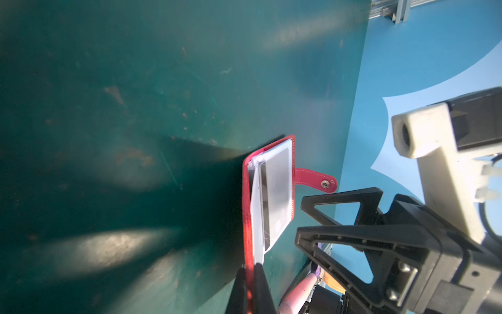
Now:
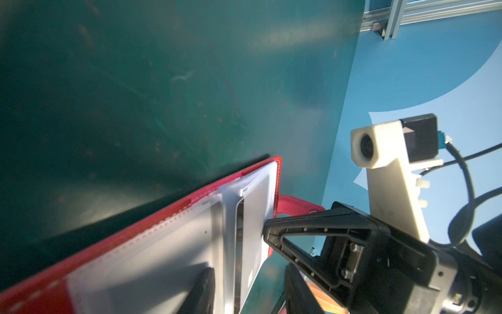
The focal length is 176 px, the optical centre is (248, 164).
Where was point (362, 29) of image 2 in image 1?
[371, 16]
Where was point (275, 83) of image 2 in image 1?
[287, 72]
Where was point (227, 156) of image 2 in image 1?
[254, 127]
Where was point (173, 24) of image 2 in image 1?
[223, 37]
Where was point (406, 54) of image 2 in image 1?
[419, 35]
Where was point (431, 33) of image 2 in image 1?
[444, 11]
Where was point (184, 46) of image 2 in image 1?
[228, 50]
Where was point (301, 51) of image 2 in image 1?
[307, 45]
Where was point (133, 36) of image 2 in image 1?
[205, 47]
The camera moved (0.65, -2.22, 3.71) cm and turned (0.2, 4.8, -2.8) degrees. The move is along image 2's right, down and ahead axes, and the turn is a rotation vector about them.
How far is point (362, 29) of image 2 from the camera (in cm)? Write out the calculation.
In image 1: (371, 16)
Lens distortion: small, but non-square pixels can throw off triangulation
Depth by eye ≈ 51.5 cm
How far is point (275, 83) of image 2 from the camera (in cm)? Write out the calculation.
In image 1: (287, 72)
Lens distortion: small, but non-square pixels can throw off triangulation
Depth by eye ≈ 13.0 cm
